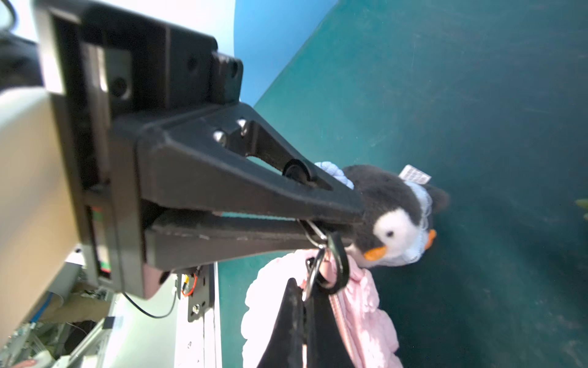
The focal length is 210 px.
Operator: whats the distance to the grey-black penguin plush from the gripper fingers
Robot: That's about 6.5 cm.
